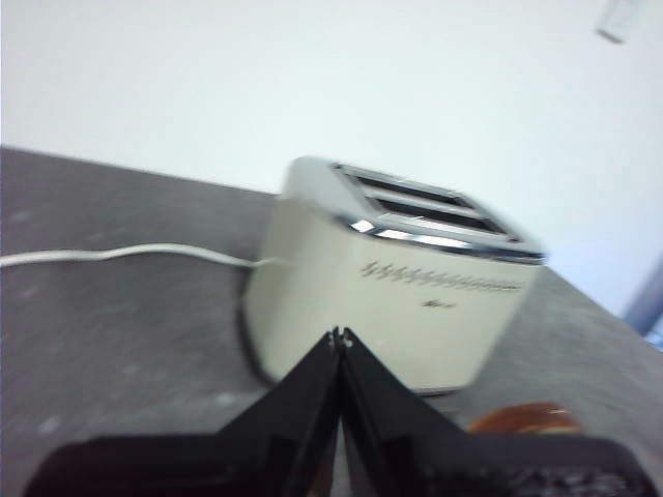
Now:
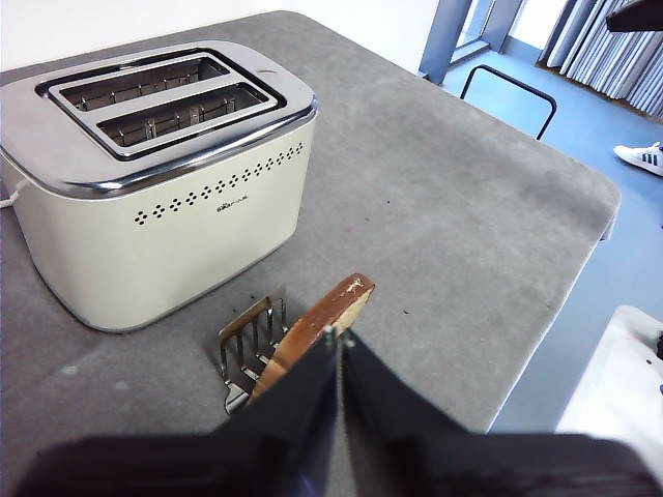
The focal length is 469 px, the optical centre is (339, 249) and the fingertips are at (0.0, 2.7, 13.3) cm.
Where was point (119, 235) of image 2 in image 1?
[342, 277]
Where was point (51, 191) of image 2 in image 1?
[317, 217]
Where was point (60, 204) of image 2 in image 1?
[317, 229]
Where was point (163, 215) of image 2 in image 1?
[383, 279]
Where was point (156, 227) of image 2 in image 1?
[373, 287]
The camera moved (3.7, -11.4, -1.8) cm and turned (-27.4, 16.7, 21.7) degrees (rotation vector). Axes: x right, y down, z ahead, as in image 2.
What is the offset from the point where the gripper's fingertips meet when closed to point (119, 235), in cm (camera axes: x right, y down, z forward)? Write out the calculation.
Match in image 1: (342, 277)
Lens distortion: small
With the camera's turn undone = (342, 277) rotated by (27.4, -16.7, -21.7) degrees = (161, 66)
Disparity in y = 66 - 235 = -169 px
Pixels from centre = 66 - 249 = -183 px
Depth = (focal length × move down - pixels from centre × move ahead) / disparity = (469 × (-11.4) - (-183) × (-1.8)) / (-169) = (-5346.6 - 329.4) / (-169) = -5676 / (-169) = 33.6 cm
Right of the camera ≈ -15.6 cm
Down from the camera ≈ -1.0 cm
From the fingertips = (right, down, depth) - fingertips = (-15.6, -1.0, 33.6) - (0.0, 2.7, 13.3) = (-15.6, -3.7, 20.3) cm
Would the fingertips close on that exact spot? no
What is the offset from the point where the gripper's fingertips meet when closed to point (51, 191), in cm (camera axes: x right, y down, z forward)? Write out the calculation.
Match in image 1: (317, 217)
Lens distortion: small
With the camera's turn undone = (317, 217) rotated by (27.4, -16.7, -21.7) degrees = (96, 1)
Disparity in y = 1 - 191 = -190 px
Pixels from centre = 1 - 249 = -248 px
Depth = (focal length × move down - pixels from centre × move ahead) / disparity = (469 × (-11.4) - (-248) × (-1.8)) / (-190) = (-5346.6 - 446.4) / (-190) = -5793 / (-190) = 30.5 cm
Right of the camera = (x - centre x) × depth / focal length = (51 - 339) × 30.5 / 469 = -18.7 cm
Down from the camera = (y - centre y) × depth / focal length = (191 - 249) × 30.5 / 469 = -3.8 cm
From the fingertips = (right, down, depth) - fingertips = (-18.7, -3.8, 30.5) - (0.0, 2.7, 13.3) = (-18.7, -6.5, 17.2) cm
Would the fingertips close on that exact spot? no
